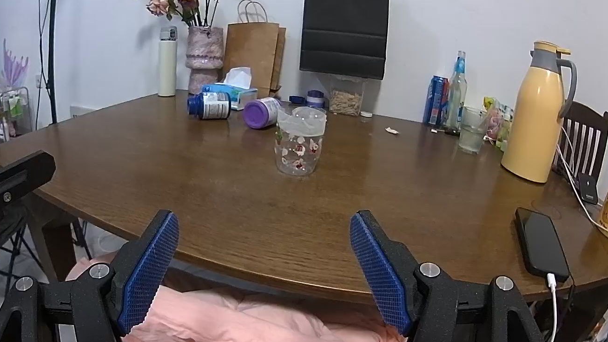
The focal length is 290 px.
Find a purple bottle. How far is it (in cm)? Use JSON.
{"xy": [259, 113], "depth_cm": 60.3}
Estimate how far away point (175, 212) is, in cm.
30.1
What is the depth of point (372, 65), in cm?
74.5
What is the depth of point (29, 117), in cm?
148.3
